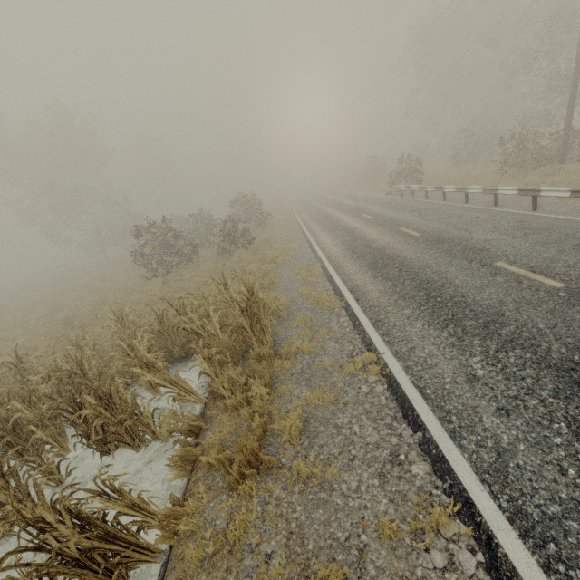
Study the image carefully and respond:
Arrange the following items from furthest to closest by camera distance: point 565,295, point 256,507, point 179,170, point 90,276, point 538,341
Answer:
1. point 179,170
2. point 90,276
3. point 565,295
4. point 538,341
5. point 256,507

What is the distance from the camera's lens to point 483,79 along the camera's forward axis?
107ft

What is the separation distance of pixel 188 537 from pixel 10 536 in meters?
3.26

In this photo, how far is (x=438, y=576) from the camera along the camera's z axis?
260 centimetres

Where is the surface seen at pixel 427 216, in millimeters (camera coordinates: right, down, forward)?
(6354, -3418, 13422)

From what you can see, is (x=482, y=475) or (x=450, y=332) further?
(x=450, y=332)

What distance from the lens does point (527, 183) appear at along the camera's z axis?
13555 millimetres

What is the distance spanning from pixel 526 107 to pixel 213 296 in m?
27.1

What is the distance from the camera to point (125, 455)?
575 cm

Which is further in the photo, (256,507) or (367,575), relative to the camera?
(256,507)

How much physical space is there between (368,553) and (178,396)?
13.7 ft

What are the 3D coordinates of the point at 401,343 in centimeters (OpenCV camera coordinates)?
(213, 101, 552)

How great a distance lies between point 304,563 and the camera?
297 cm

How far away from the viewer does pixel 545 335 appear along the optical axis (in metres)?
4.54

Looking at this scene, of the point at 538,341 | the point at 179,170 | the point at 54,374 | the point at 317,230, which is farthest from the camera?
the point at 179,170

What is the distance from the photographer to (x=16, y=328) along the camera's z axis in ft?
49.2

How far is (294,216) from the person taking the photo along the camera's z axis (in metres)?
28.5

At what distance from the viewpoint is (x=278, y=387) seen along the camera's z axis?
546 centimetres

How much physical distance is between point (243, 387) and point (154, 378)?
174 cm

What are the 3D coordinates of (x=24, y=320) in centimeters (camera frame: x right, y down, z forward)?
(-1558, 178, 1698)

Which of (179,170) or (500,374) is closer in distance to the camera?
(500,374)

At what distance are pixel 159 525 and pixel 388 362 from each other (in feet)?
13.5

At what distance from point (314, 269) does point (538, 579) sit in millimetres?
9644
